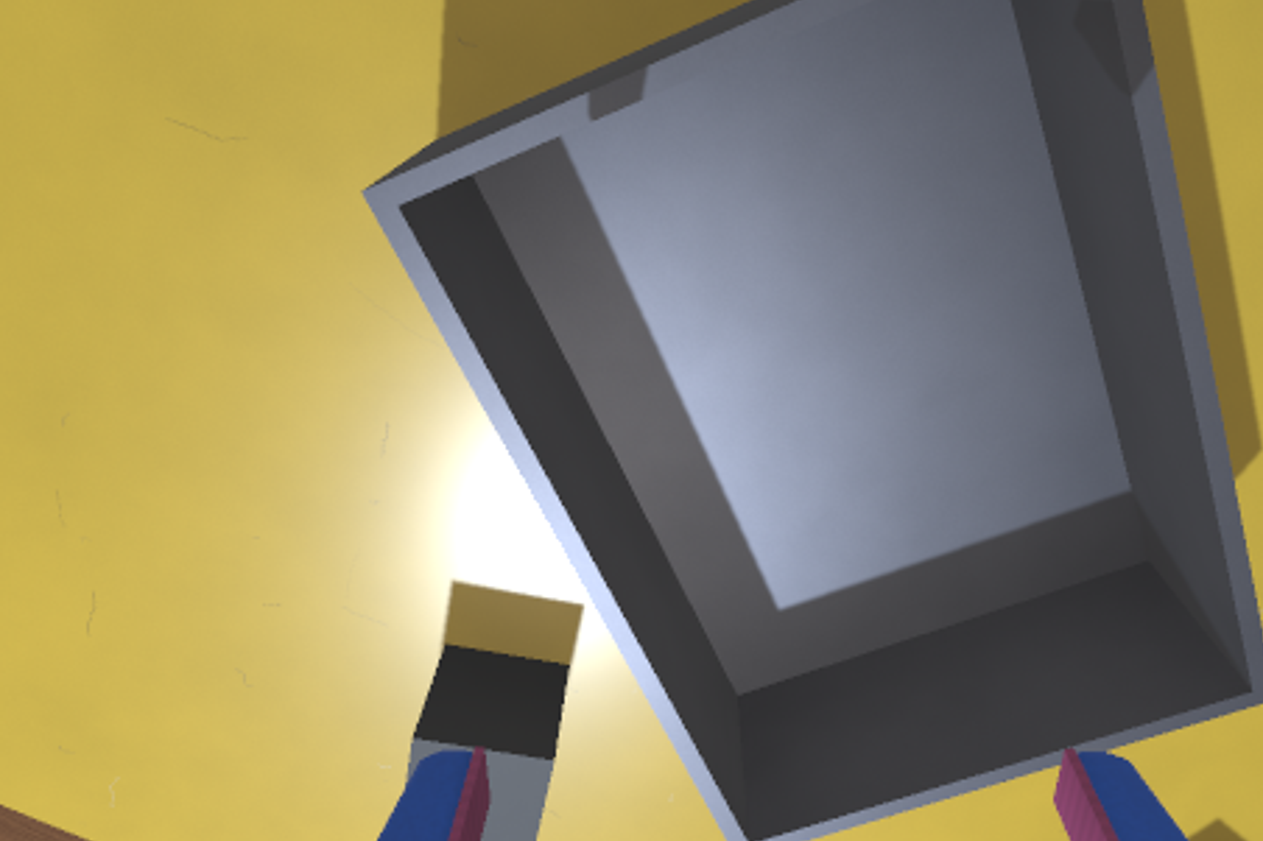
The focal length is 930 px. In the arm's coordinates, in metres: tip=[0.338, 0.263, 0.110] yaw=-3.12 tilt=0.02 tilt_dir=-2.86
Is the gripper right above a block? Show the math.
Block: pixel (507, 725)
Where the gripper would land: (723, 349)
Offset right in the picture ≈ -0.061 m
Offset up in the picture ≈ -0.104 m
Picture right, in the arm's axes = (cos(yaw), sin(yaw)) = (cos(-3.12), sin(-3.12)) = (-1.000, -0.022)
Picture up, in the arm's axes = (-sin(yaw), cos(yaw)) = (0.022, -1.000)
Move = offset right × picture right + offset up × picture up = -0.061 × (-1.000, -0.022) + (-0.104) × (0.022, -1.000) = (0.059, 0.105) m
New position = tip + move = (0.338, 0.263) + (0.059, 0.105) = (0.397, 0.368) m
Distance to move = √(0.059² + 0.105²) = 0.120 m
Lined up (within 0.02 m)? 0.120 ≥ 0.02, so no
